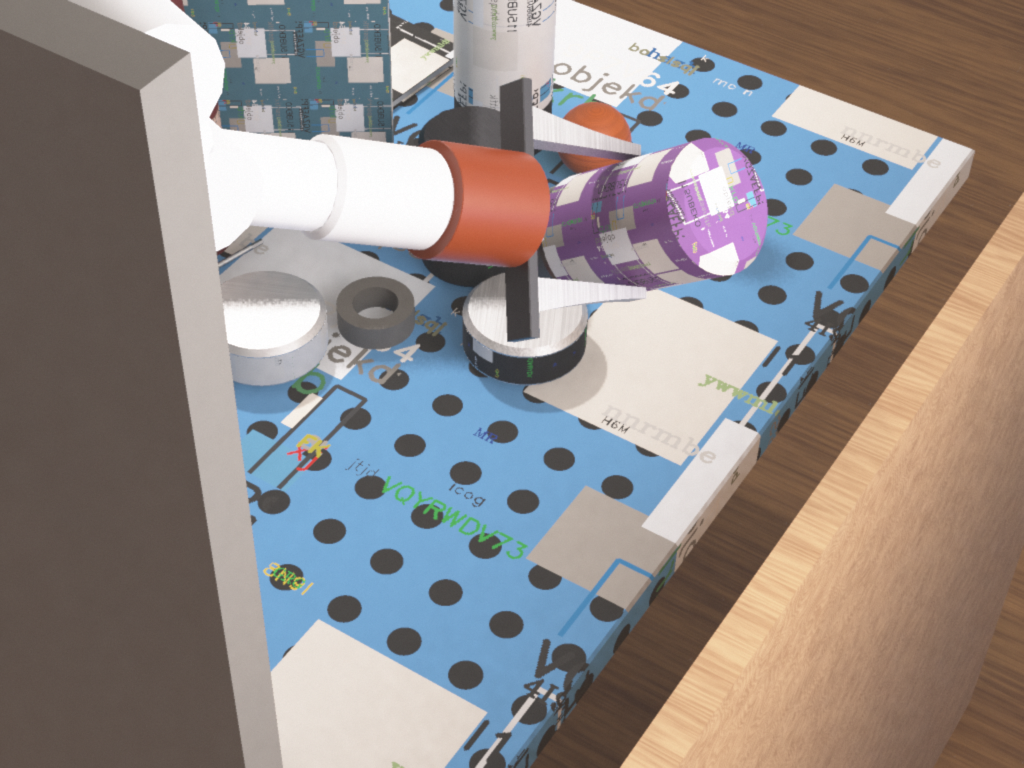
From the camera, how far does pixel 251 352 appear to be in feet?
3.92

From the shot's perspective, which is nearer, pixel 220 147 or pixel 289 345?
pixel 220 147

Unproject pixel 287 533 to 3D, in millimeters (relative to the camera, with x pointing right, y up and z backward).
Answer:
(-140, -93, -1128)

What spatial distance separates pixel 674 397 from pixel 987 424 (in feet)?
0.67

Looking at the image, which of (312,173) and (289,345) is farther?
(289,345)

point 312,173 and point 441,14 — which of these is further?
point 441,14

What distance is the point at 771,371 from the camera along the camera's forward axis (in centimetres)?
123.7

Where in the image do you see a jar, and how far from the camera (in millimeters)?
[657,219], 899 millimeters

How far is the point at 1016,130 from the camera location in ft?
8.22

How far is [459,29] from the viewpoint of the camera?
4.359 feet

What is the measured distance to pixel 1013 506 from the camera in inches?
57.50

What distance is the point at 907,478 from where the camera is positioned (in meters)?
0.97

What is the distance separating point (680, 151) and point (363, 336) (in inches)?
15.42

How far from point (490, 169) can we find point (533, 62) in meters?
0.49

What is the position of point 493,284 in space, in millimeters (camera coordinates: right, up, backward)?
(-13, 68, -1241)

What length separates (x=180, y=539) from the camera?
59.9 cm

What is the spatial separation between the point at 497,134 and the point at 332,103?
0.13 m

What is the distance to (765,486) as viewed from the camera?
2.04 m
